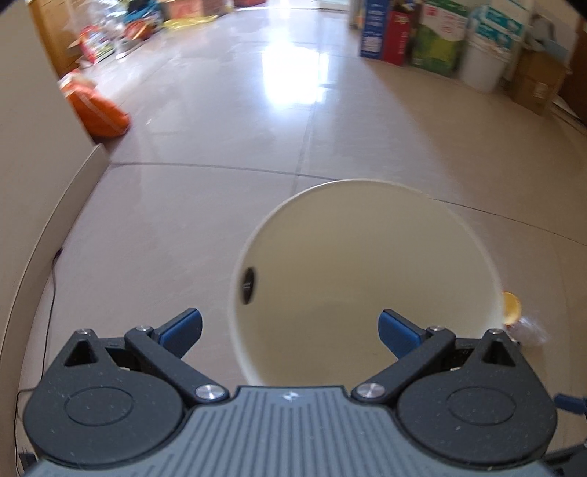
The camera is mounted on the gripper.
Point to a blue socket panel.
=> Not in view
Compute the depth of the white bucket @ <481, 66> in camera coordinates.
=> About 29.7 in
